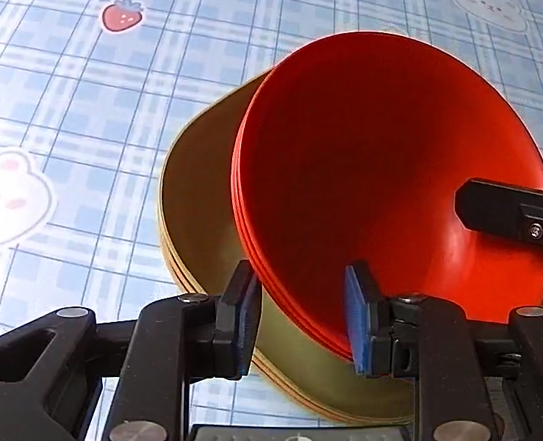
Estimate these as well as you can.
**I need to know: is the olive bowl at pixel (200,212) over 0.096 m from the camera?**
Yes

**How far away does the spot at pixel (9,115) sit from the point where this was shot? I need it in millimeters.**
Around 240 mm.

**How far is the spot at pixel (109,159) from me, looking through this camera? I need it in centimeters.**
24 cm from the camera.

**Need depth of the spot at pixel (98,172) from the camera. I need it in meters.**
That's 0.24 m.

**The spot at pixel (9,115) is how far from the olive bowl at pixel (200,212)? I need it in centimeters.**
About 11 cm, straight-line.

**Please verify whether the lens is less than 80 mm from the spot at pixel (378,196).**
No

